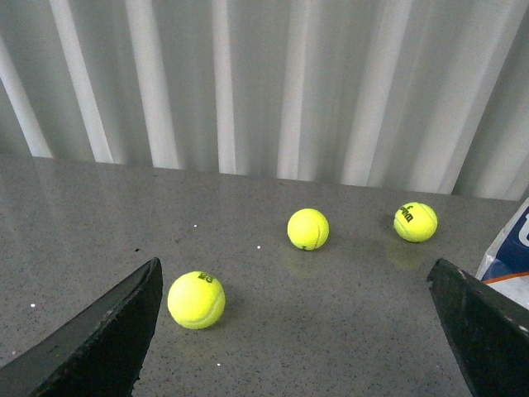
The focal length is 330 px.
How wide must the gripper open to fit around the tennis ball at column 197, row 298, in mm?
66 millimetres

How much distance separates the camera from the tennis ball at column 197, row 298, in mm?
370 millimetres

